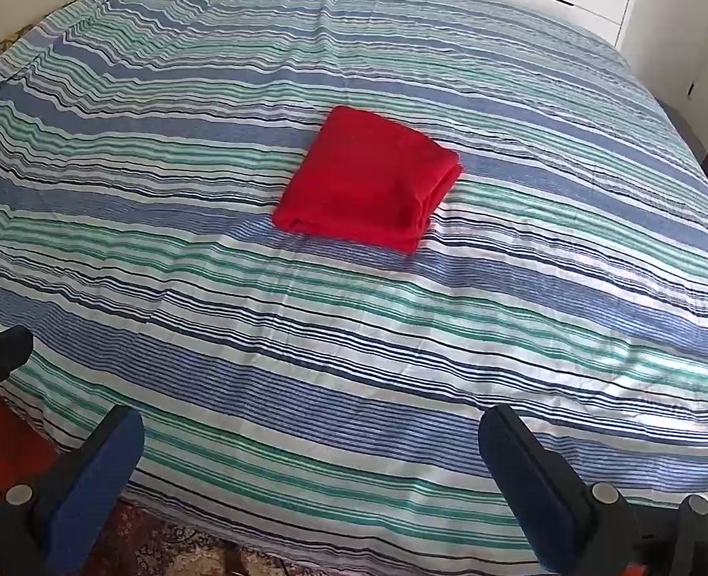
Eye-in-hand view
(1) Which one is less deep in the scene, the spot at pixel (85,246) or the spot at pixel (453,479)?
Solution: the spot at pixel (453,479)
(2) Which is nearer to the camera, would you say: the spot at pixel (190,438) or the spot at pixel (199,267)?
Solution: the spot at pixel (190,438)
(3) the depth at the spot at pixel (113,534)?
Solution: 604 millimeters
(4) How far into the scene is the spot at pixel (424,236), counting from the camera?
Solution: 470 millimeters
(5) What's the as-the-crow-flies distance from the spot at pixel (453,479) to the spot at pixel (199,267)?
Solution: 339 millimeters
(6) What's the depth of the spot at pixel (330,140) in this frame?
Solution: 515 millimeters
